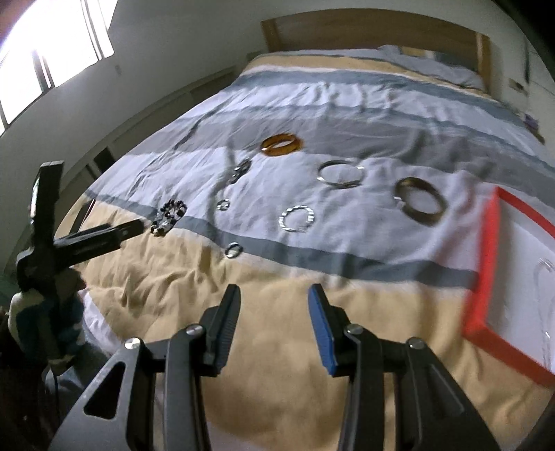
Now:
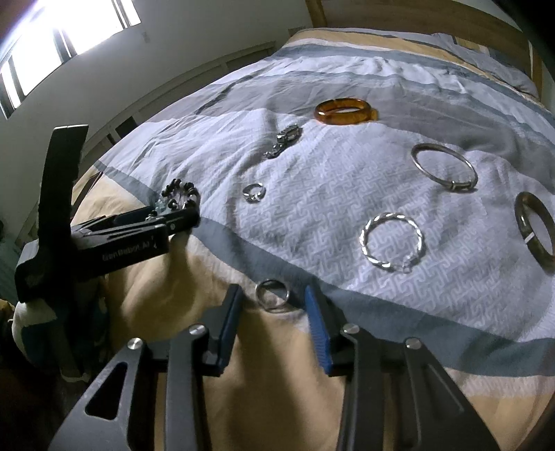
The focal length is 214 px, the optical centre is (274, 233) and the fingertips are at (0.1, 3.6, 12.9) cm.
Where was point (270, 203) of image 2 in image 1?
[233, 209]
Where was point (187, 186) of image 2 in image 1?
[178, 203]
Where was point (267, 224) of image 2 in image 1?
[232, 220]
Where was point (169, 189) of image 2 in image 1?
[166, 206]
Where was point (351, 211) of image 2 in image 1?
[276, 208]
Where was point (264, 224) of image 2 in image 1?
[230, 220]
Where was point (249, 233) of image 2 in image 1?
[222, 226]
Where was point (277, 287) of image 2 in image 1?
[235, 246]
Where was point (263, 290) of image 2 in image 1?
[229, 250]
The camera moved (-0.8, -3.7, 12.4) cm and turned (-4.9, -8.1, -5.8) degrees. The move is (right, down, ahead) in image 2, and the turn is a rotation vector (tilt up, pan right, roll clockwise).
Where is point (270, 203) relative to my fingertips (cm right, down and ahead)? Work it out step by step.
Same point in image 1: (233, 209)
Lens distortion: small
With the camera's turn undone = (233, 209) rotated by (4.9, 8.1, 5.8) degrees = (267, 188)
Disparity in y = 188 - 203 = -15 px
Pixels from centre = 188 - 233 = -45 px
Depth = (focal length * move down - pixels from centre * move ahead) / disparity = (214 * (-3.7) - (-45) * 12.4) / (-15) = (-791.8 - (-558)) / (-15) = -233.8 / (-15) = 15.6 cm
Right of the camera = (x - centre x) * depth / focal length = (270 - 274) * 15.6 / 214 = -0.3 cm
Down from the camera = (y - centre y) * depth / focal length = (203 - 233) * 15.6 / 214 = -2.2 cm
Offset = (right, down, depth) - fingertips = (-0.3, -2.2, 15.6) - (0.1, 3.6, 12.9) = (-0.4, -5.8, 2.7) cm
Between the fingers? no
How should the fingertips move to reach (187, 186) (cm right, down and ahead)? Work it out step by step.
Same point in image 1: (178, 203)
Lens distortion: too large to triangulate
Depth by eye ~ 19.0 cm
Right of the camera ~ -8.4 cm
Down from the camera ~ -4.6 cm
Offset = (right, down, depth) - fingertips = (-8.4, -4.6, 19.0) - (0.1, 3.6, 12.9) = (-8.5, -8.2, 6.1) cm
Between the fingers? no
